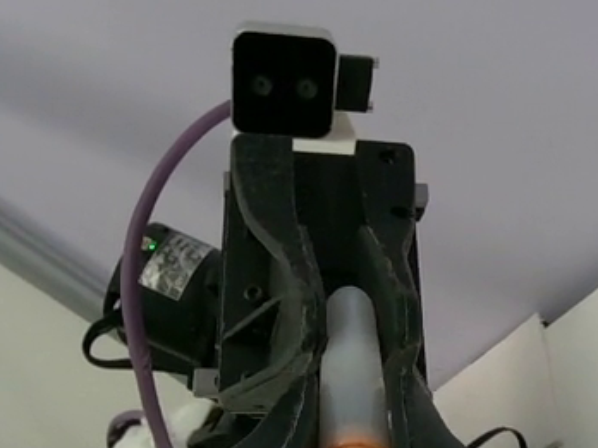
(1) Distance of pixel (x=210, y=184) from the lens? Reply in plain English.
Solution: About 65.1 centimeters.
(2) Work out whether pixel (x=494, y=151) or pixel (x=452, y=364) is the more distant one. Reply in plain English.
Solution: Pixel (x=452, y=364) is further.
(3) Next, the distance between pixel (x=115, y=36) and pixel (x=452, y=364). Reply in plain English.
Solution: That's roughly 44.2 centimeters.
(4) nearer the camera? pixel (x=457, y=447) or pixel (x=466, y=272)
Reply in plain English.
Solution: pixel (x=457, y=447)
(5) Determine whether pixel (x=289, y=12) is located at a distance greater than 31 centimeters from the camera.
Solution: Yes
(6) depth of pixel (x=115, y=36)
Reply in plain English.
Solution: Maybe 61.7 centimeters.
